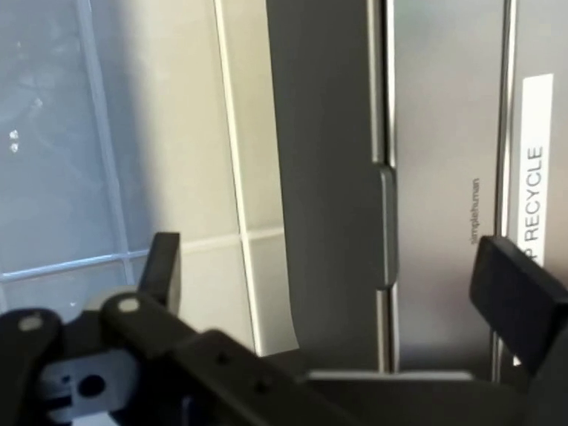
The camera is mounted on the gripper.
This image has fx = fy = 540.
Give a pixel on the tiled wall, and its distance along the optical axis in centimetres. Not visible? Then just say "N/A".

(39,113), 40.5 cm

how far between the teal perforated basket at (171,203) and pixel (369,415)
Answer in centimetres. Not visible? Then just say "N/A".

N/A

